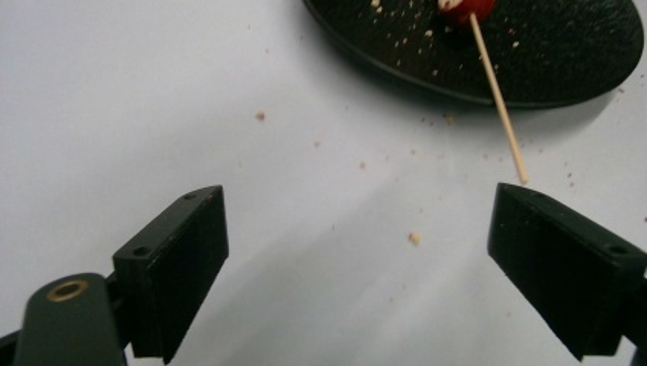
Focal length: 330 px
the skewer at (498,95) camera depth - 151 millimeters
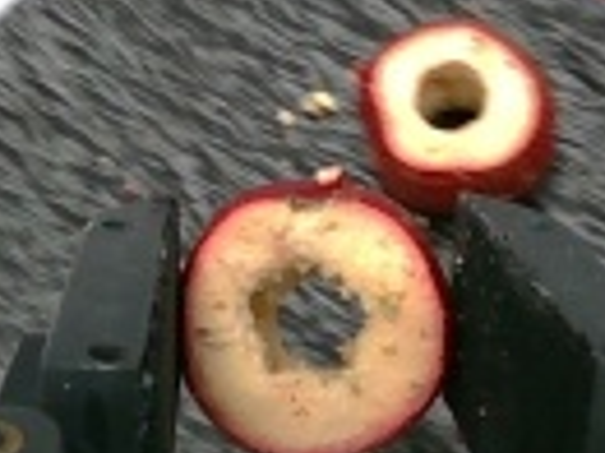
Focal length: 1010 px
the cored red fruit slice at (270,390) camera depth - 84 millimeters
